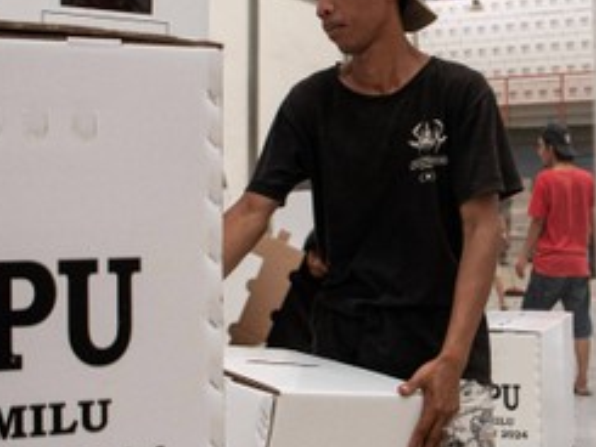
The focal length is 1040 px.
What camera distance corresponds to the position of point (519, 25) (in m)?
9.08

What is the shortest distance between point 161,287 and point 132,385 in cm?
9

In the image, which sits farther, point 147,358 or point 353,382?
point 353,382

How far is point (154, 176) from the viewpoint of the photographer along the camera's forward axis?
977mm

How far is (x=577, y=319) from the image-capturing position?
5.73m

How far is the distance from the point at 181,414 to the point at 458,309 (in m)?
0.73

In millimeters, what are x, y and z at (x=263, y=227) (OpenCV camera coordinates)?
(-57, 5, 1859)

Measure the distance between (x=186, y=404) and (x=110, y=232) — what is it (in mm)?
175

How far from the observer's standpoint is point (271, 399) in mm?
1510

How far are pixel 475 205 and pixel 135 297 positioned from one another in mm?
828

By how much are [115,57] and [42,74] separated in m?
0.06

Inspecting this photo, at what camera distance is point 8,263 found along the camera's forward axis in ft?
3.14

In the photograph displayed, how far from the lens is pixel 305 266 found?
78.1 inches

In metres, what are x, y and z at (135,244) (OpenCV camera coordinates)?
(-0.15, 0.02, 0.98)

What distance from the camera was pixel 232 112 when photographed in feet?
21.7

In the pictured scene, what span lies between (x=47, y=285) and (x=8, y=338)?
0.06m

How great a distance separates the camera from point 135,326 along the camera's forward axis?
98 centimetres

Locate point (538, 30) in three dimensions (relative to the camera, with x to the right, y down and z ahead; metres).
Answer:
(2.14, -1.72, 9.00)

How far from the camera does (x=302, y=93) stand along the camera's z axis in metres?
1.87
